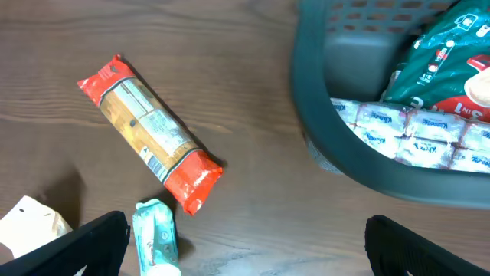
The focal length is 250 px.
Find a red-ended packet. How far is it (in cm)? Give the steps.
Location: (149, 131)
Edge pixels: (134, 150), (175, 115)
Span in the image = sqrt((175 - 134)^2 + (150 - 115)^2) = 54 px
Actual span ≈ 8.8 cm
Distance = focal length * actual span / span in the image = 250 * 8.8 / 54 = 40.7 cm
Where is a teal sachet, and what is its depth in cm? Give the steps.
Location: (157, 241)
Edge pixels: (135, 241), (175, 236)
Span in the image = sqrt((175 - 135)^2 + (241 - 236)^2) = 40 px
Actual span ≈ 5.6 cm
Distance = focal length * actual span / span in the image = 250 * 5.6 / 40 = 35.0 cm
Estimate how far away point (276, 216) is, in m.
0.386
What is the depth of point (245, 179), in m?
0.403
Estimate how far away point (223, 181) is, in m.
0.405
